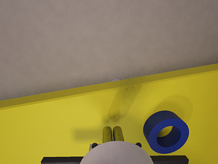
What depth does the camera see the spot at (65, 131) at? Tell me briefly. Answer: Maybe 17.2 cm.
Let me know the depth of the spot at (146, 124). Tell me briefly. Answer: Approximately 17.5 cm.
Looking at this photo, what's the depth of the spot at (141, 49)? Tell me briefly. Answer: Close to 87.2 cm.
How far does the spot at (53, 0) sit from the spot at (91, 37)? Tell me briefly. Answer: 28.5 cm
